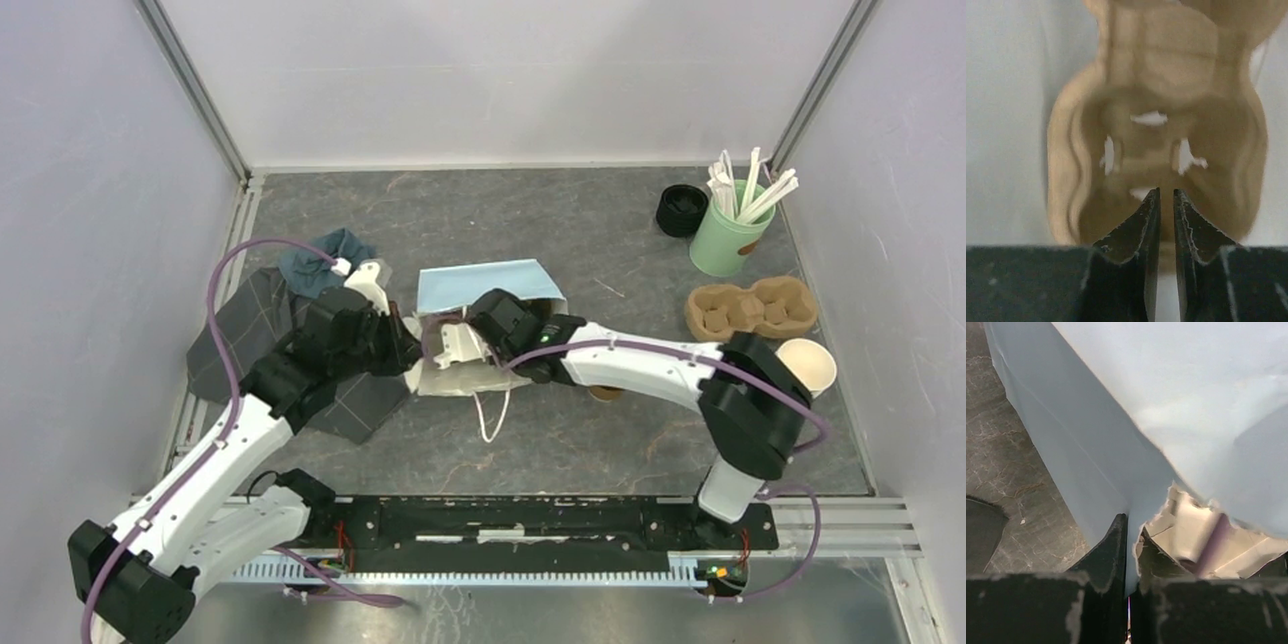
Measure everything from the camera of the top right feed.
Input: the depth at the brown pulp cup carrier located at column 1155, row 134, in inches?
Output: 6.9 inches
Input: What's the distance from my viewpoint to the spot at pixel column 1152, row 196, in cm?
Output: 12.8 centimetres
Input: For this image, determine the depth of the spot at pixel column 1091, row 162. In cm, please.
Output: 17.9 centimetres
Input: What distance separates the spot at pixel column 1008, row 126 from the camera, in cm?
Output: 19.3 centimetres
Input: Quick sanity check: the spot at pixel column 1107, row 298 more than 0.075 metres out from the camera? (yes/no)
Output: no
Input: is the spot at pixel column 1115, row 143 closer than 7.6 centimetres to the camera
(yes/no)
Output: no
